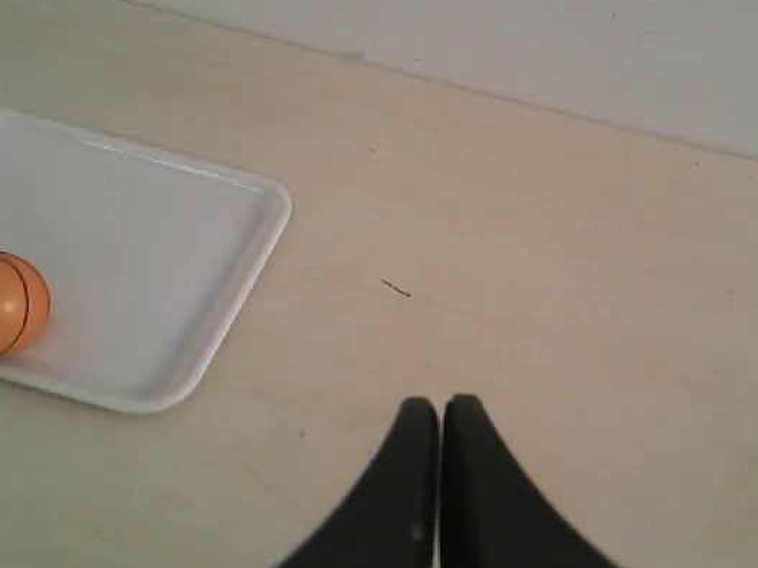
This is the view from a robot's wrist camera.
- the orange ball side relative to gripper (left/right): left
